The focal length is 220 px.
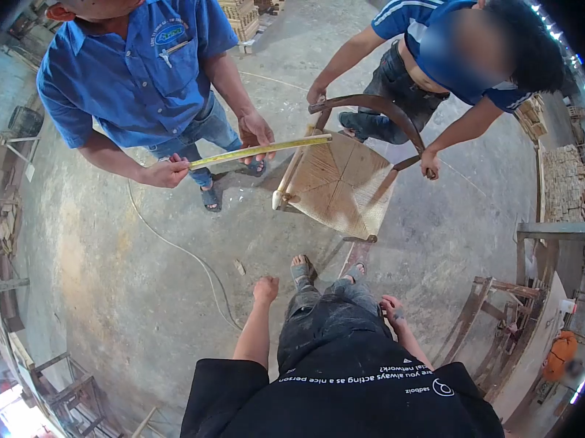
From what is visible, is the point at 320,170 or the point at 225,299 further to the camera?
the point at 225,299

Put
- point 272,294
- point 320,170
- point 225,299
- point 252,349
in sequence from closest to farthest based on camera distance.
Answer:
point 252,349 → point 272,294 → point 320,170 → point 225,299

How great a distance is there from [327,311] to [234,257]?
1.02 m

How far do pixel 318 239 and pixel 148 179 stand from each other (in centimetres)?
116.9

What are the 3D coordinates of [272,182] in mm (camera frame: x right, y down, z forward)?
(-128, -242, 1461)

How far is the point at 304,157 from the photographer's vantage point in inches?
37.92

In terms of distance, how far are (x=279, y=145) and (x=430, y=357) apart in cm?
215.6

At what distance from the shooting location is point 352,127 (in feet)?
4.27

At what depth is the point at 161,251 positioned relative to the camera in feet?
4.68

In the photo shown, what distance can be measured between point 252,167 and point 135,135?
3.002 ft

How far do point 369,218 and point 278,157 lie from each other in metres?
0.73

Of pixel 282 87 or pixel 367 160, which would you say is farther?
pixel 282 87

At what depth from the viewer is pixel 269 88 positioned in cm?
146.2

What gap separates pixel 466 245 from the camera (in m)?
1.56

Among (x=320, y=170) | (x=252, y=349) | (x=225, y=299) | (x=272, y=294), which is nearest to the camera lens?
(x=252, y=349)

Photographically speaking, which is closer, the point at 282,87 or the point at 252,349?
the point at 252,349

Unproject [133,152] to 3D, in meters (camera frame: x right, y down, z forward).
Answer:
(-1.273, -0.558, 1.421)

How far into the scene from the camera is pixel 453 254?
1.54m

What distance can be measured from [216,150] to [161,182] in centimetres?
100.2

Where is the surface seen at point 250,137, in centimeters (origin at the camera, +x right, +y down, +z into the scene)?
(-10.9, -22.0, 56.6)

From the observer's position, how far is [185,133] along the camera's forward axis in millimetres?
628

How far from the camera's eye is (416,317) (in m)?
1.48

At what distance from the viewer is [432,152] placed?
2.183ft
